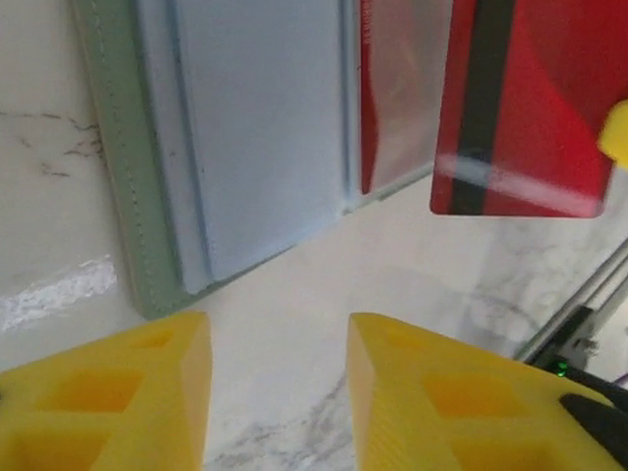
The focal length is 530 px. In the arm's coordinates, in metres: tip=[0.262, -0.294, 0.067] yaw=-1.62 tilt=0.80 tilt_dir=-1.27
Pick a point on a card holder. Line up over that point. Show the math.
Card holder: pixel (102, 71)
Going straight down, the gripper lands at: (128, 248)
Offset right in the image ≈ -0.004 m
Offset up in the image ≈ 0.045 m
Image right, in the arm's axes = (cos(yaw), sin(yaw)) = (cos(-1.62), sin(-1.62)) = (-0.049, -0.999)
Image up, in the arm's axes = (-sin(yaw), cos(yaw)) = (0.999, -0.049)
Move = offset right × image right + offset up × image up = -0.004 × (-0.049, -0.999) + 0.045 × (0.999, -0.049) = (0.045, 0.002) m
Goal = tip + move = (0.262, -0.294) + (0.045, 0.002) = (0.307, -0.292) m
Length of the move = √(0.045² + 0.002²) = 0.045 m
Lined up before the move (within 0.02 m)? 0.045 ≥ 0.02, so no
